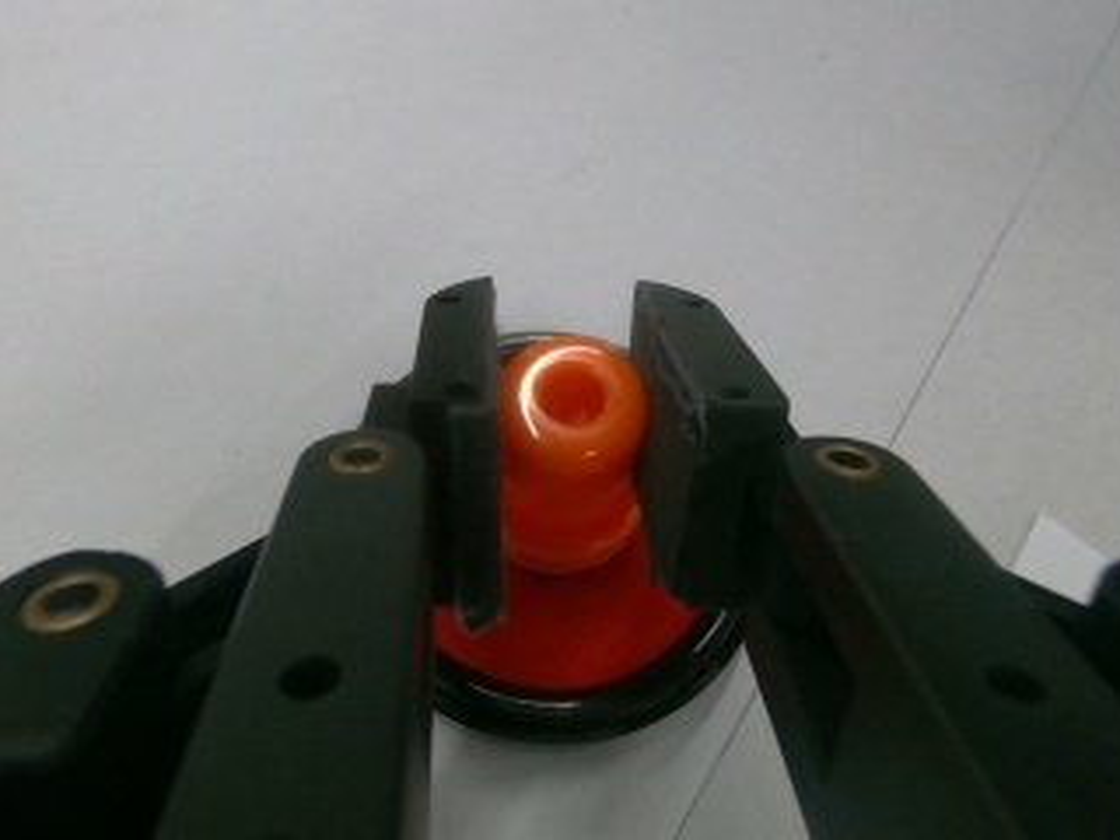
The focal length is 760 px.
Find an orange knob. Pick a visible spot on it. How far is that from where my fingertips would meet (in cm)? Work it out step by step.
Where the fingertips would meet: pixel (544, 387), depth: about 10.8 cm
Orange knob: pixel (575, 411), depth: about 10.2 cm
Ahead = object depth - fingertip depth = 10.2 - 10.8 = -0.6 cm
Right of the fingertips: about 0.4 cm
Down from the fingertips: about 0.3 cm
Distance = sqrt(ahead^2 + right^2 + down^2) = sqrt((-0.6)^2 + 0.4^2 + 0.3^2) = 0.8 cm
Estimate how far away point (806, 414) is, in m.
0.143
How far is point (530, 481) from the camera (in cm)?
9.8
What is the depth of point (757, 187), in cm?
17.3
